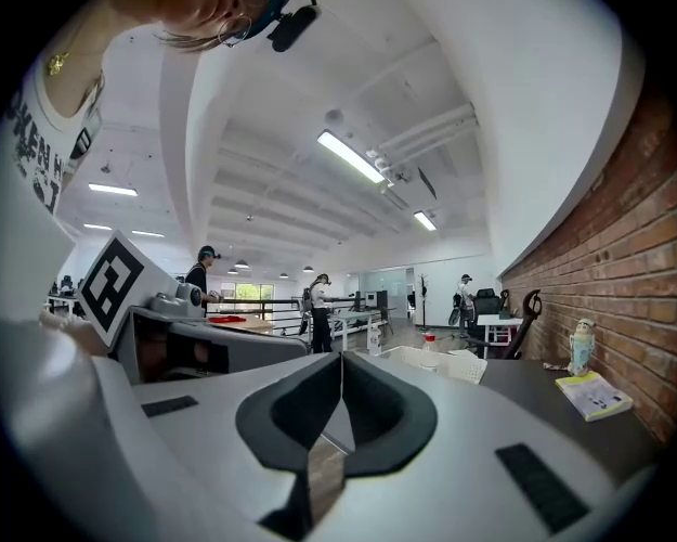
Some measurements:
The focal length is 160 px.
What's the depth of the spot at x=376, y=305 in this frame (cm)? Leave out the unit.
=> 436
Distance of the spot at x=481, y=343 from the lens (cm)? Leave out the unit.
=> 117
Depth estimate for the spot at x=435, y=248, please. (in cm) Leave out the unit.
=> 474
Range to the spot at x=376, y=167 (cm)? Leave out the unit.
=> 209
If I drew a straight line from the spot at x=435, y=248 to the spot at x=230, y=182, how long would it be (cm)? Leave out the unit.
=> 593
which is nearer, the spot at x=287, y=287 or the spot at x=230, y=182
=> spot at x=230, y=182
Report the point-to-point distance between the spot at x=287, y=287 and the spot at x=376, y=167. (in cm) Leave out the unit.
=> 506
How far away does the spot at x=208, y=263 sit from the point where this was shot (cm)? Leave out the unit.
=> 198
